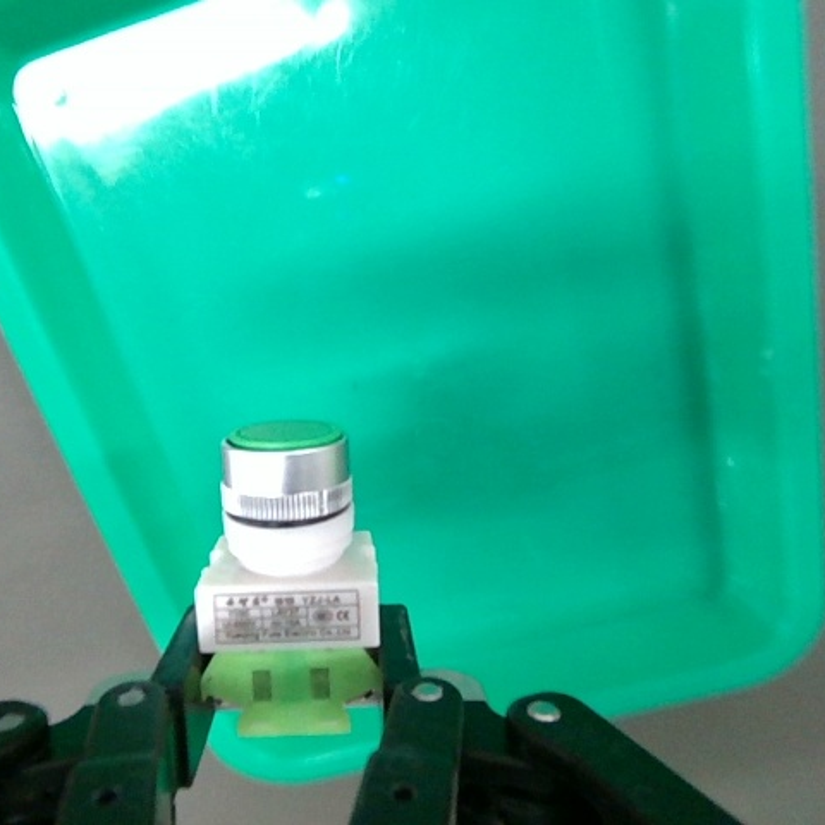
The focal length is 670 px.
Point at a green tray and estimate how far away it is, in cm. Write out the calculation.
Position in the image: (559, 344)
Endpoints: (18, 358), (820, 358)
Span in pixels = 820 - 18 = 802 px
Real span ≈ 27.3 cm
Depth = focal length · real span / span in pixels = 670 · 27.3 / 802 = 22.8 cm
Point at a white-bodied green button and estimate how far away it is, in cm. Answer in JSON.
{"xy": [284, 525], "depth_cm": 13.5}
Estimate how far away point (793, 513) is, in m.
0.247
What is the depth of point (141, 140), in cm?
22.9
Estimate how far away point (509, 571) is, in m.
0.289
